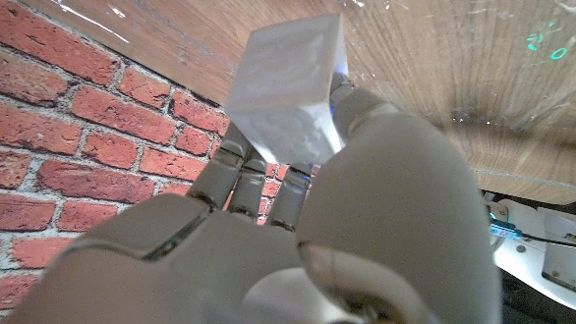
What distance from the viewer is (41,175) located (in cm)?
41.1

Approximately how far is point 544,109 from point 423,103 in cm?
10.1

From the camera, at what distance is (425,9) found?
0.146 meters

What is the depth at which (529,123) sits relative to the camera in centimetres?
22.5

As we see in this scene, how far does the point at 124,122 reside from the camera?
482 millimetres

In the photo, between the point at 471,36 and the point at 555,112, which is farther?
the point at 555,112

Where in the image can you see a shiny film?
(489, 48)

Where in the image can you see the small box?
[291, 87]

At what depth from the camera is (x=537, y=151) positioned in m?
0.280

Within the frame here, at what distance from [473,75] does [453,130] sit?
0.440 ft

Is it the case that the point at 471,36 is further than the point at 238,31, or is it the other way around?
the point at 238,31

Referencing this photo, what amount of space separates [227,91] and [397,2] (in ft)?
1.260

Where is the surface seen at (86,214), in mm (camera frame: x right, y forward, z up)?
(-414, 463, -102)

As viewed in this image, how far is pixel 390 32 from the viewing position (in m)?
0.175

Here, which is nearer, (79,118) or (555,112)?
(555,112)

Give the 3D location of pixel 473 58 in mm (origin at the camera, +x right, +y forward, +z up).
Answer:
(146, 170, 75)

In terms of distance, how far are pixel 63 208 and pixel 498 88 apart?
68.5 centimetres

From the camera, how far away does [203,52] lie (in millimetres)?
324

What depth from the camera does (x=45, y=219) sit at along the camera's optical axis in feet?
1.386
